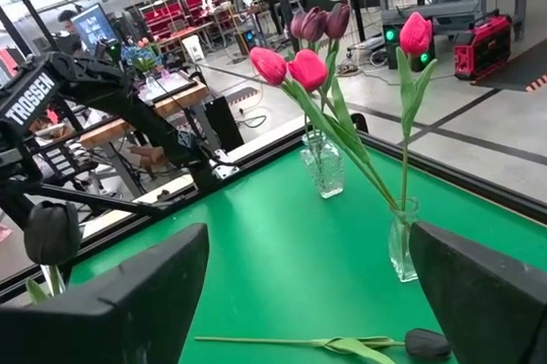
**Question:** Working left-to-right across the frame, which of the dark bud @ (x=53, y=233) and the slim vase @ (x=400, y=246) gets handled last, the slim vase @ (x=400, y=246) or the dark bud @ (x=53, y=233)?
**Answer:** the slim vase

**Question:** To get the slim vase @ (x=400, y=246) sharp after focusing on the dark bud @ (x=53, y=233), would the focus have to move farther out?
**Answer:** yes

**Question:** Suppose the dark bud @ (x=53, y=233) slid a tiny bit left within the picture. Would its on-screen distance from the slim vase @ (x=400, y=246) grow?
**Answer:** yes

